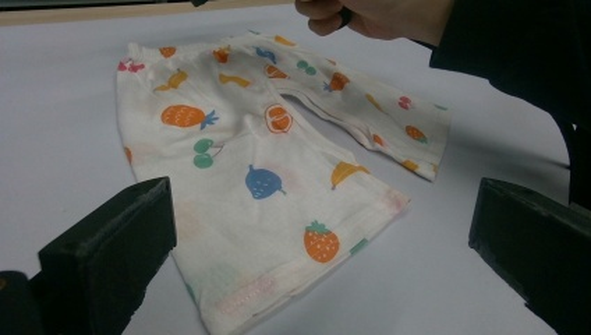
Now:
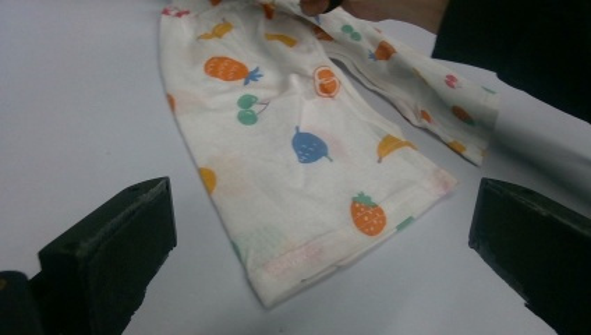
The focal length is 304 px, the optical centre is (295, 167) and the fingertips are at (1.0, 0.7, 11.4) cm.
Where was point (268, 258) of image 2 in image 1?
[221, 296]
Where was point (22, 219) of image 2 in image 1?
out of view
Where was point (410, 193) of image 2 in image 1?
[363, 216]
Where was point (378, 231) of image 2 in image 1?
[331, 257]
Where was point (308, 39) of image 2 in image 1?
[261, 80]
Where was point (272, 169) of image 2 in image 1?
[227, 208]
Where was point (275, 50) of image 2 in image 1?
[230, 93]
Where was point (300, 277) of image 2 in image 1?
[252, 311]
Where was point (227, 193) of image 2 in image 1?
[182, 237]
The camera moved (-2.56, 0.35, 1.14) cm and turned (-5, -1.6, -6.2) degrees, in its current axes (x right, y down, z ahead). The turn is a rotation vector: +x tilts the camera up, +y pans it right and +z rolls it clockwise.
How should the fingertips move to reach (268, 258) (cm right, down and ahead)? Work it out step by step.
Match in image 1: (221, 296)
Lens distortion: small
Corrected for the turn = (221, 296) rotated by (5, 1.6, 6.2) degrees = (221, 257)
Shift in x = 221 - 268 = -47 px
Pixels from centre = 221 - 295 = -74 px
Depth = (focal length * move right - pixels from centre * move ahead) / shift = (304 * (-2.56) - (-74) * 1.14) / (-47) = (-778.24 - (-84.36)) / (-47) = -693.88 / (-47) = 14.8 cm
Right of the camera = (x - centre x) * depth / focal length = (268 - 295) * 14.8 / 304 = -1.3 cm
Down from the camera = (y - centre y) * depth / focal length = (258 - 167) * 14.8 / 304 = 4.4 cm
From the fingertips = (right, down, depth) - fingertips = (-1.3, 4.4, 14.8) - (1.0, 0.7, 11.4) = (-2.3, 3.7, 3.4) cm
If I closed now, would that point be between the fingertips? no
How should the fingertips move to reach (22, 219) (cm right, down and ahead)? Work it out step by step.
Match in image 1: out of view, so can't triangulate
Estimated depth ~ 12.9 cm
Right of the camera = (x - centre x) * depth / focal length = (22 - 295) * 12.9 / 304 = -11.6 cm
Down from the camera = (y - centre y) * depth / focal length = (219 - 167) * 12.9 / 304 = 2.2 cm
From the fingertips = (right, down, depth) - fingertips = (-11.6, 2.2, 12.9) - (1.0, 0.7, 11.4) = (-12.6, 1.5, 1.5) cm
If I closed now, would that point be between the fingertips? no
